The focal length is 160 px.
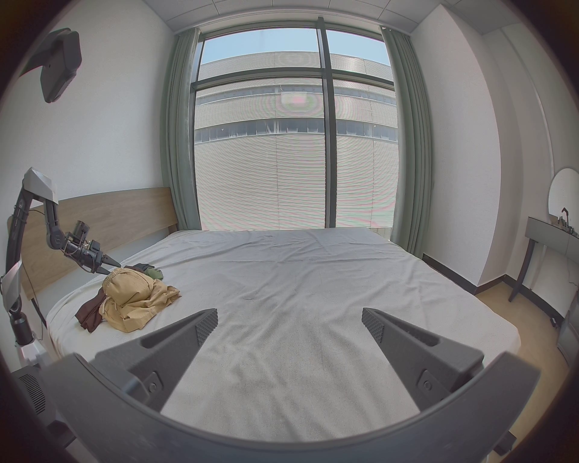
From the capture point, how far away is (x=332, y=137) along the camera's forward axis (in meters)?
1.28

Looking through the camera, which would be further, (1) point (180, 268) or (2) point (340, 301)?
(1) point (180, 268)

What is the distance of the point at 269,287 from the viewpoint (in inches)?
23.74

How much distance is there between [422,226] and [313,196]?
1.19 metres

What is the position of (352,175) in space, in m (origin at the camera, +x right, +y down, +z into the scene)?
(0.615, -0.548, 1.402)

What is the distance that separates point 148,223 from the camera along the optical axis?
106.5 centimetres

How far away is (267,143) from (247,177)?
396 mm

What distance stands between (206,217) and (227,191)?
0.37 m

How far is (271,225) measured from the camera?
1.60 metres

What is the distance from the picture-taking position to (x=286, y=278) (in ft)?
2.18

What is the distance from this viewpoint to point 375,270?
68.0 centimetres

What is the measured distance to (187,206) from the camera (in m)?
1.40

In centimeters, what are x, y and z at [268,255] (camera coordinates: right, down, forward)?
(-11.8, 13.8, 90.2)

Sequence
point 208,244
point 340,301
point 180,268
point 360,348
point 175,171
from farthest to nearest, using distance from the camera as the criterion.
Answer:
point 175,171, point 208,244, point 180,268, point 340,301, point 360,348

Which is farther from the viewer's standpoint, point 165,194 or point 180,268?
point 165,194

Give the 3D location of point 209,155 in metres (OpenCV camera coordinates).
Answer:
(-0.823, -0.797, 1.419)

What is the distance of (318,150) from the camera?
144.6cm

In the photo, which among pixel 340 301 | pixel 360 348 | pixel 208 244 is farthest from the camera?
pixel 208 244

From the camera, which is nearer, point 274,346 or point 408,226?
point 274,346

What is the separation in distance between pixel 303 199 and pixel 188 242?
1126 mm

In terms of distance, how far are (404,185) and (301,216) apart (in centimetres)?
109.0

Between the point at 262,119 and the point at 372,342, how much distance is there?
1809mm

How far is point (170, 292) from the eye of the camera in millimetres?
498
